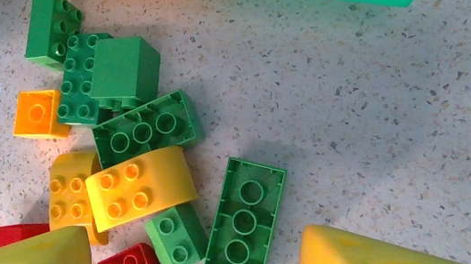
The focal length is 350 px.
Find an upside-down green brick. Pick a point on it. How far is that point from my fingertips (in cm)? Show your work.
Where the fingertips would meet: at (194, 243), depth ≈ 9.3 cm
Upside-down green brick: at (246, 223), depth ≈ 18.9 cm
Ahead = object depth - fingertip depth = 18.9 - 9.3 = 9.6 cm
Right of the fingertips ≈ 2.9 cm
Down from the fingertips ≈ 2.4 cm
Total distance = sqrt(ahead^2 + right^2 + down^2) = sqrt(9.6^2 + 2.9^2 + 2.4^2) = 10.3 cm
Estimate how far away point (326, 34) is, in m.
0.21
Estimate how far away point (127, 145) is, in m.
0.21
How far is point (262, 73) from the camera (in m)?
0.22
